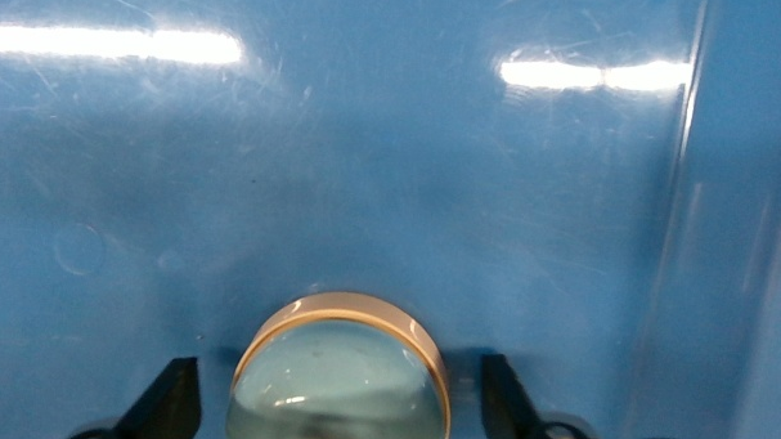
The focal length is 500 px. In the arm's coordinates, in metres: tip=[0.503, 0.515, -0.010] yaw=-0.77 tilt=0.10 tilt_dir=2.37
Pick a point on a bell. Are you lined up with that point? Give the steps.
Bell: pixel (344, 357)
Spot straight below the gripper: (339, 366)
Error right in the image ≈ 0.007 m
Error up in the image ≈ 0.022 m
Image right, in the arm's axes = (cos(yaw), sin(yaw)) = (cos(-0.77), sin(-0.77)) = (0.718, -0.696)
Image up, in the arm's axes = (-sin(yaw), cos(yaw)) = (0.696, 0.718)
Move = error right × image right + error up × image up = 0.007 × (0.718, -0.696) + 0.022 × (0.696, 0.718) = (0.020, 0.011) m
Target = tip + move = (0.503, 0.515) + (0.020, 0.011) = (0.523, 0.526) m
Length of the move = √(0.020² + 0.011²) = 0.023 m
Lined up (within 0.02 m)? 0.023 ≥ 0.02, so no
